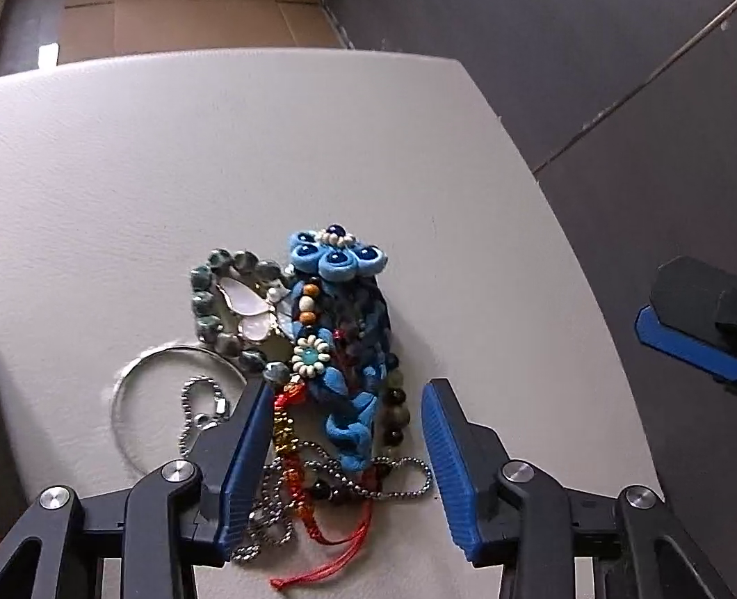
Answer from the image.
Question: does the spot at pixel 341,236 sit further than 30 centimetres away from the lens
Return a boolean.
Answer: False

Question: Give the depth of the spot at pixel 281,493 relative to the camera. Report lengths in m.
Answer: The depth is 0.138 metres.

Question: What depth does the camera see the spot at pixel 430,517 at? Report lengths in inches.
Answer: 6.3 inches.

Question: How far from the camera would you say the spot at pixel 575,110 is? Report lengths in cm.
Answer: About 54.2 centimetres from the camera.

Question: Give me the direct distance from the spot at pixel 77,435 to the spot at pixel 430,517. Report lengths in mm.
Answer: My estimate is 138 millimetres.

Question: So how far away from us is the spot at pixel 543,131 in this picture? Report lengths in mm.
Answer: That's 599 millimetres.

